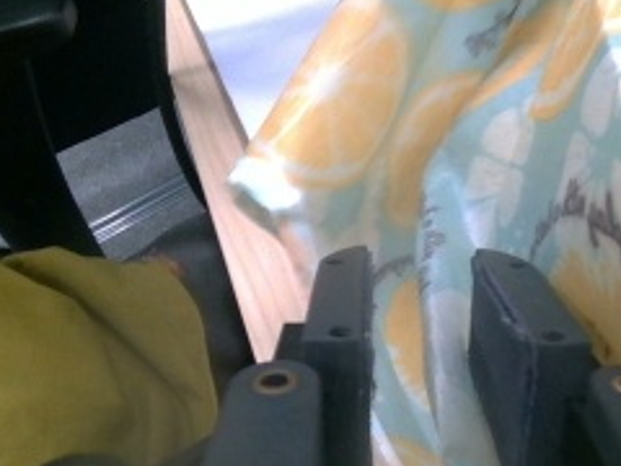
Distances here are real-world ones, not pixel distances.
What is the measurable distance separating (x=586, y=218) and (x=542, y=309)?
0.68 inches

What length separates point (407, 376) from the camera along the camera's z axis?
0.162 m

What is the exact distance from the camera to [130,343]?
0.341 m

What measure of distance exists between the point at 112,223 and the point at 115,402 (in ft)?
4.312

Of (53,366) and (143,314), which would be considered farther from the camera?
(143,314)

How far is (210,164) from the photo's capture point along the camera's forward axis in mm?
303

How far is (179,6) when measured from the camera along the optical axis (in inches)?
18.02

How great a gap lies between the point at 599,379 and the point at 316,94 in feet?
0.370

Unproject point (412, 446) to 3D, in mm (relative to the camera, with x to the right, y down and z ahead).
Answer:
(29, 60, 154)

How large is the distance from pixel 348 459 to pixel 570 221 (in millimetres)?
53

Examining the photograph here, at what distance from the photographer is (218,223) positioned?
0.886 feet

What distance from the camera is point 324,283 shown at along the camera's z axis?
10.0 cm

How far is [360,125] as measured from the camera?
161mm

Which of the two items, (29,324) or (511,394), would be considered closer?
(511,394)

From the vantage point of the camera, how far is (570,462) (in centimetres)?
7.0

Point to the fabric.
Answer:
(601, 146)

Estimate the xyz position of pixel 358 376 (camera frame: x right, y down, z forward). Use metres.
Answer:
(0.007, 0.021, 0.081)

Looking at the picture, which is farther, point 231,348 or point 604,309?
point 231,348
